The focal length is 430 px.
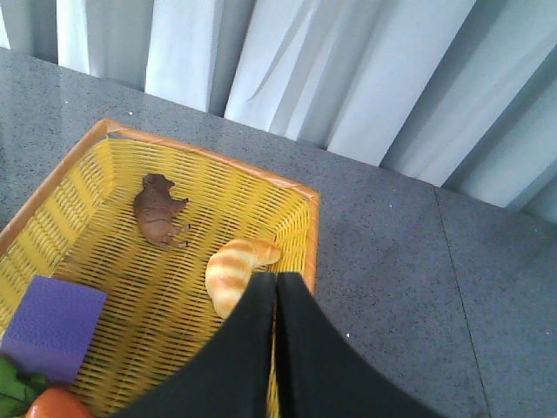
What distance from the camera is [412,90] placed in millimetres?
630

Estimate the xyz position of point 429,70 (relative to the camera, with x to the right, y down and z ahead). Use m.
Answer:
(0.215, -0.180, 0.603)

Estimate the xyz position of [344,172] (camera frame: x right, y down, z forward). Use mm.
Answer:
(113, -43, 706)

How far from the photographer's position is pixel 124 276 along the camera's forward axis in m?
0.46

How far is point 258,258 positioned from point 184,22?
35.2 cm

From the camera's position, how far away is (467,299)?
60.1 centimetres

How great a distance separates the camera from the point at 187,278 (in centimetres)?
47.8

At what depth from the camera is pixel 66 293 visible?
36.1 cm

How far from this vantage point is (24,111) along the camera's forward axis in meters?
0.59

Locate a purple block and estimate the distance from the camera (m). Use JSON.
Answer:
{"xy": [53, 326], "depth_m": 0.340}

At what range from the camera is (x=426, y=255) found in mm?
634

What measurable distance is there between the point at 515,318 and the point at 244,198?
0.41 metres

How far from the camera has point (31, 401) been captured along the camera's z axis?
328mm

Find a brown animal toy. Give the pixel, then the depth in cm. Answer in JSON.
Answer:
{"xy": [161, 218], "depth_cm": 48.8}

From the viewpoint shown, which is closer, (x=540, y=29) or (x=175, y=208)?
(x=175, y=208)

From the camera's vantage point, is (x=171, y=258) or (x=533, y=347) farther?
(x=533, y=347)

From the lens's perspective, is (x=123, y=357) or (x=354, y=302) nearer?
(x=123, y=357)

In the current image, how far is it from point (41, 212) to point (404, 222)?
49.6 centimetres

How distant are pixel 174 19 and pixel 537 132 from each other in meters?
0.57

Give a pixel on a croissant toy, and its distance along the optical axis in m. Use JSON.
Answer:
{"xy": [232, 270], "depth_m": 0.456}
